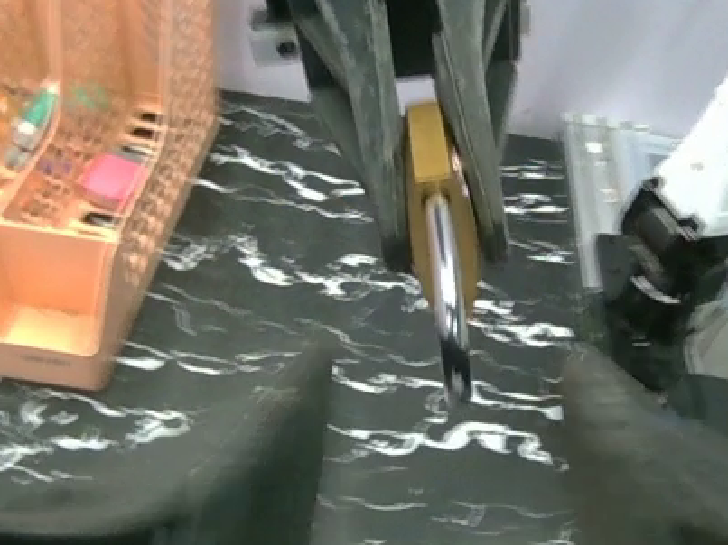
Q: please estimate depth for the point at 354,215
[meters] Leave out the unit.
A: 0.717
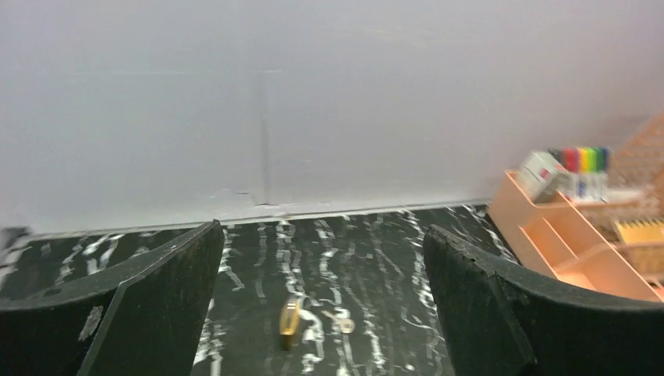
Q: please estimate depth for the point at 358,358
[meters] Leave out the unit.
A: 0.403
